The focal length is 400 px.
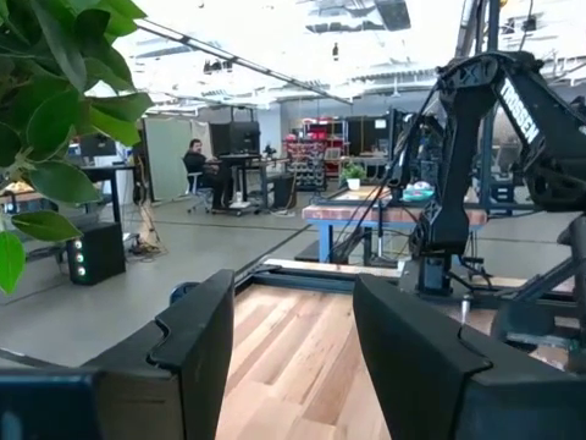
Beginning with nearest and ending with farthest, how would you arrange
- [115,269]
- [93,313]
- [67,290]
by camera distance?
[93,313]
[67,290]
[115,269]

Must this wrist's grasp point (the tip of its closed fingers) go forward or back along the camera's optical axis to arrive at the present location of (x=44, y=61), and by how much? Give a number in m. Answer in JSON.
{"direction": "forward", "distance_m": 0.065}

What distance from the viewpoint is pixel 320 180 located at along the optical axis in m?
5.013

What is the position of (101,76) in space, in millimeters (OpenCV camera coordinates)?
(-107, -81, 215)

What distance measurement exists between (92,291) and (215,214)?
236.2 cm

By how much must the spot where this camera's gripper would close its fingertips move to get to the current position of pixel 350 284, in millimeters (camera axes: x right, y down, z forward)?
(112, 109, 696)

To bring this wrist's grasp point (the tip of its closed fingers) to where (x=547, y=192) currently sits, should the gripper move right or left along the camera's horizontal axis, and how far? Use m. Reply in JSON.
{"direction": "right", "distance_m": 0.254}

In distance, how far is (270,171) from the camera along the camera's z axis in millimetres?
5169

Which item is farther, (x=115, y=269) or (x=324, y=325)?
(x=115, y=269)

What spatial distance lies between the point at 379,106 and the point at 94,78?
523.8 centimetres

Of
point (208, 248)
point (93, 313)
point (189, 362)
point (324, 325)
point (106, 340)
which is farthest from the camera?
point (208, 248)

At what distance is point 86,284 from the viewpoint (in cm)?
342.0

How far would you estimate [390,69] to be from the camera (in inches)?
195.14

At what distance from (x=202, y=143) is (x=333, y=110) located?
1.767 metres

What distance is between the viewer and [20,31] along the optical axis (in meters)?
0.174

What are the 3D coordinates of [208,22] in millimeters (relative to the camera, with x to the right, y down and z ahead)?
(-1023, -2365, 4683)

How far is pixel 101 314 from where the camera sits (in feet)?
9.044

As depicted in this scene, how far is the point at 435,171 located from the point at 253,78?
4.704 m

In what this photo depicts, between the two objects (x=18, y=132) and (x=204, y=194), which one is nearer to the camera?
(x=18, y=132)

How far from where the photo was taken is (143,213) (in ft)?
14.898

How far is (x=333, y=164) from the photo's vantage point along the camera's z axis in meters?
5.043

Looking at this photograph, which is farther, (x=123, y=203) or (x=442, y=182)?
(x=123, y=203)

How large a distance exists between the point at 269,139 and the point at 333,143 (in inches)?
33.80

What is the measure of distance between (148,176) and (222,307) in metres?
4.997

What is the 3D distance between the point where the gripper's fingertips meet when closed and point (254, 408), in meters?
0.395

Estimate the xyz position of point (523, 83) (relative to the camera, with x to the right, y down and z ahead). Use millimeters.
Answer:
(278, -165, 496)

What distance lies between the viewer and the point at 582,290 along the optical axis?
1.180 feet
